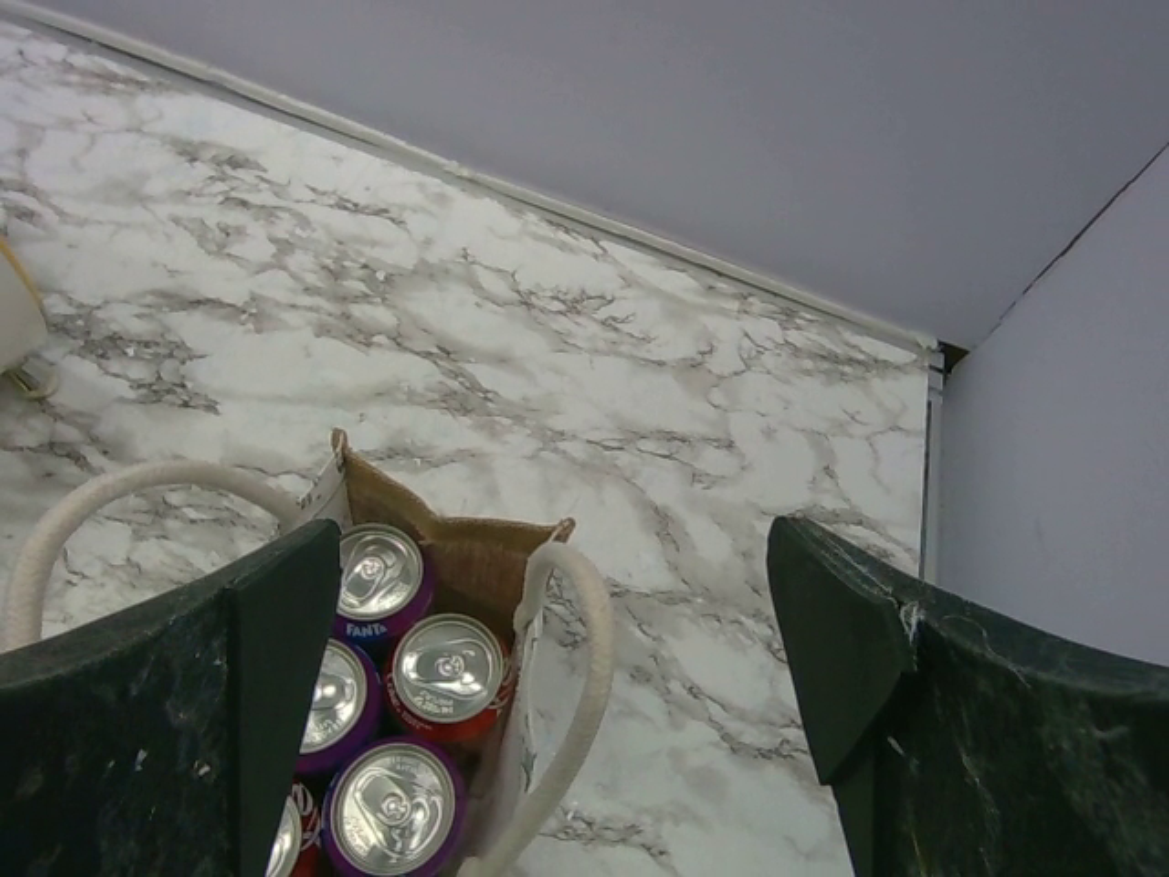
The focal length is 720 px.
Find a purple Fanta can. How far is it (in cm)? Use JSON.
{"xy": [388, 580], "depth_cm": 37.6}
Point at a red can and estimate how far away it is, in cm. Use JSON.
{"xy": [448, 684], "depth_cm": 35.4}
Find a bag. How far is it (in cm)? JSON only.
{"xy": [497, 565], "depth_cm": 39.1}
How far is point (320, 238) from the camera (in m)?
0.646
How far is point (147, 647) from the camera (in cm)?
8.3
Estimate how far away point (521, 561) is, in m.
0.384
